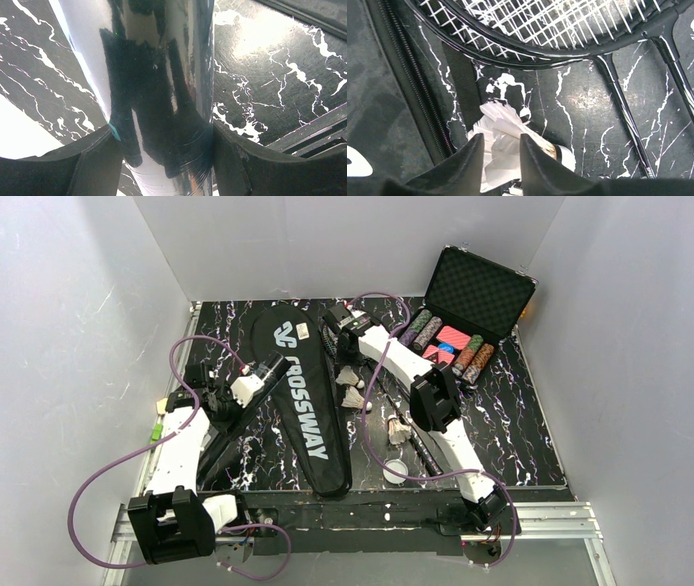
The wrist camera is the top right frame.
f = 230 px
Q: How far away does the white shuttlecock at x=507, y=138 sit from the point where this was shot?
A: That's 159 mm.
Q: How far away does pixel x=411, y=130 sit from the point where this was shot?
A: That's 182 mm.
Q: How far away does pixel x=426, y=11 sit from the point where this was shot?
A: That's 156 mm.
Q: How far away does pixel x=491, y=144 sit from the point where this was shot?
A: That's 156 mm.
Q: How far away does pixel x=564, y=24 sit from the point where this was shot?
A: That's 160 mm.
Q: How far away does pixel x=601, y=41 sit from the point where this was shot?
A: That's 164 mm.
